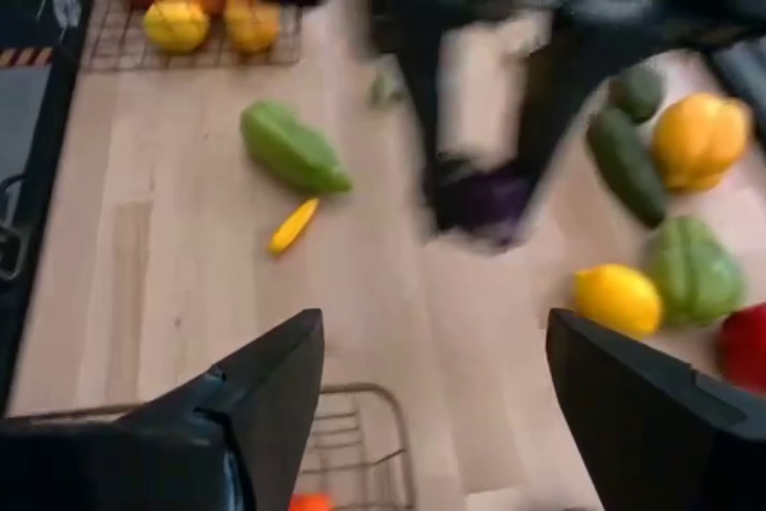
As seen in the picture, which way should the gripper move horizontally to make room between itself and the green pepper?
Left
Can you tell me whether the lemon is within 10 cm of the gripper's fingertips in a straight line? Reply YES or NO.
NO
